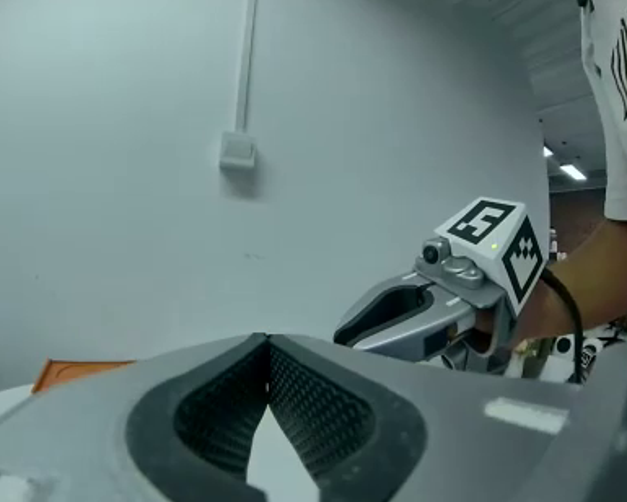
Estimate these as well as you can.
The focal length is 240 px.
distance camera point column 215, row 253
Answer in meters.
It's about 0.586 metres away.

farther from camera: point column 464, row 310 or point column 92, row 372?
Point column 92, row 372 is deeper.

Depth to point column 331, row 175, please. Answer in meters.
I'd say 0.699 metres.

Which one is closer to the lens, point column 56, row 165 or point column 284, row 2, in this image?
Point column 56, row 165 is the nearer one.

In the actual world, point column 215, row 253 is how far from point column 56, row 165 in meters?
About 0.497 metres, straight-line.

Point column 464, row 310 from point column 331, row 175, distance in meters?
Around 0.582 metres.

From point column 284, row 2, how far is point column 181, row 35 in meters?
About 0.378 metres.

